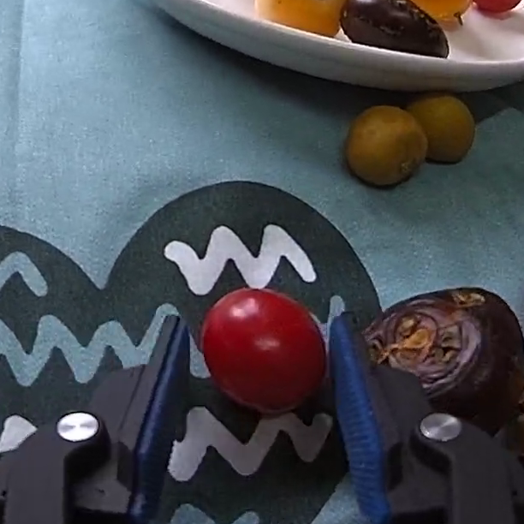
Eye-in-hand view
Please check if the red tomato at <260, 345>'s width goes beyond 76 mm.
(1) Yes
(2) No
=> 2
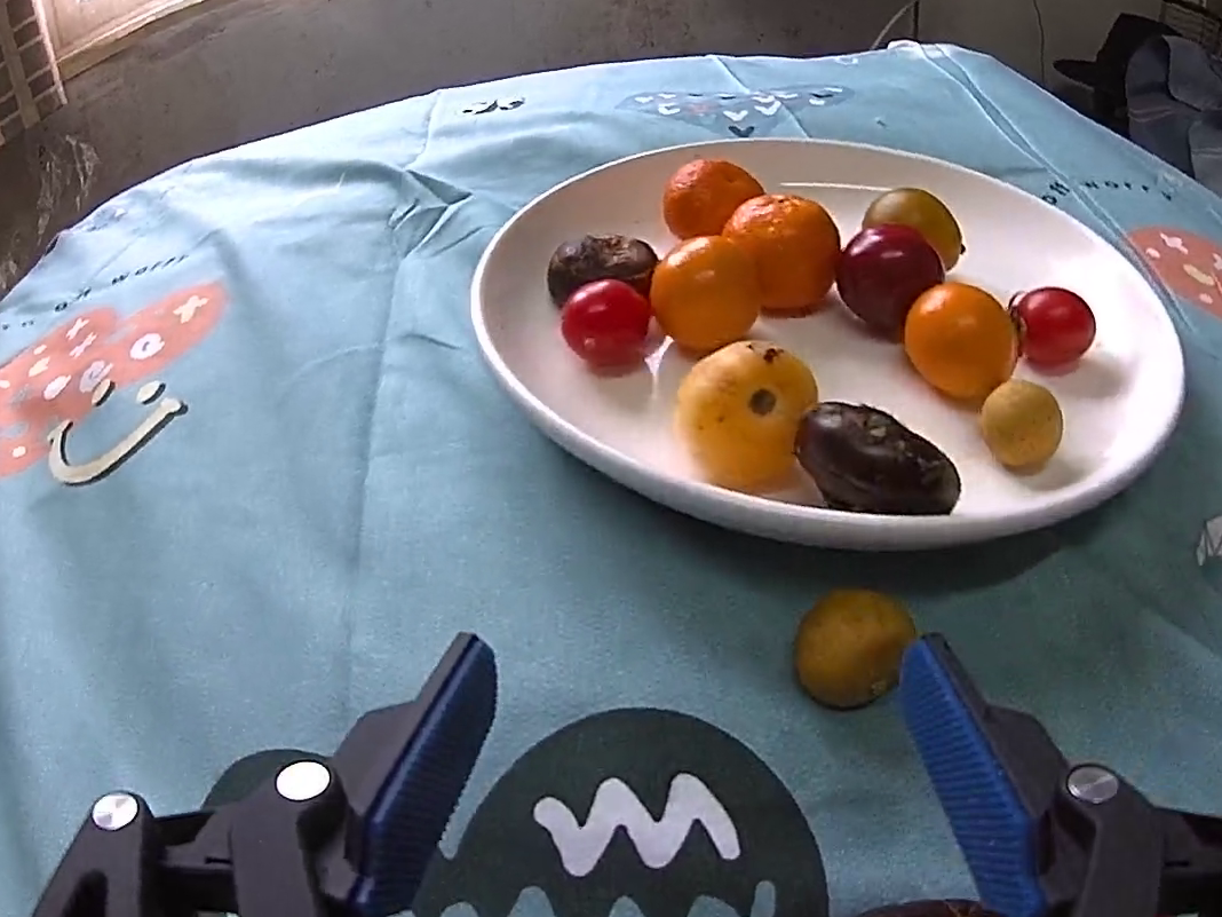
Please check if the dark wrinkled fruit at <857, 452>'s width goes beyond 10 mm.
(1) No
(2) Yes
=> 2
